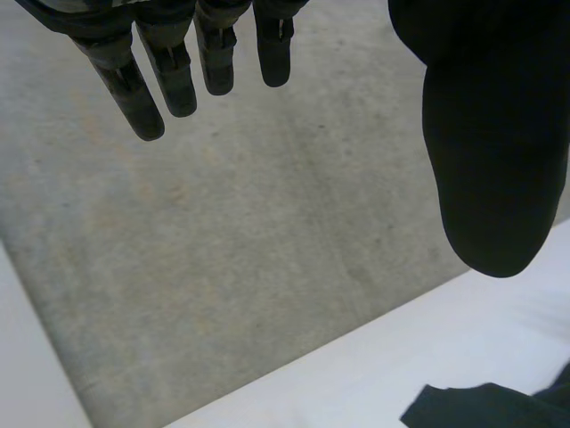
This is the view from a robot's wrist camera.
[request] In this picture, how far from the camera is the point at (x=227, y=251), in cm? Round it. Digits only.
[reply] 70
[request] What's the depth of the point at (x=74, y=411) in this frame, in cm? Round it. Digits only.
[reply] 63
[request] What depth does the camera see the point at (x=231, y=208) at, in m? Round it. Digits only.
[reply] 0.70
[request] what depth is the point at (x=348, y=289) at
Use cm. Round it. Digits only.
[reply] 75
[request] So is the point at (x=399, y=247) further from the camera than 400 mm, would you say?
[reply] yes
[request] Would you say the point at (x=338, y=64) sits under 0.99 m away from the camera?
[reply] yes
